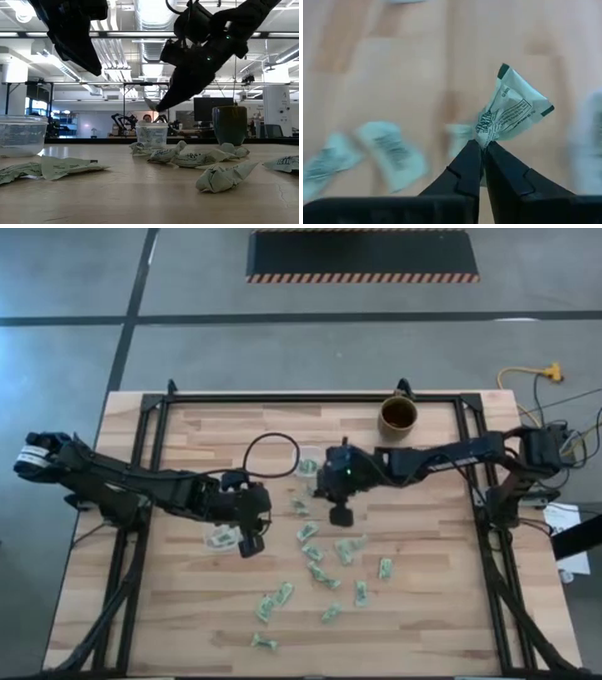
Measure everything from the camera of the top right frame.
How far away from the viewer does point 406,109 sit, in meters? Point 406,109 sits about 0.208 meters away.
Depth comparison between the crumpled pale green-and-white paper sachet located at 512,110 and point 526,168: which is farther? The crumpled pale green-and-white paper sachet located at 512,110 is the farther one.
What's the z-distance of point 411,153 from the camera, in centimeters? The camera is 18.3 centimeters from point 411,153.
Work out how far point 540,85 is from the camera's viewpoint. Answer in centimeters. Point 540,85 sits about 21.5 centimeters away.
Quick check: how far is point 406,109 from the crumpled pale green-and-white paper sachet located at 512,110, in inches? My estimate is 4.9 inches.
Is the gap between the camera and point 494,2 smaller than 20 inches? yes
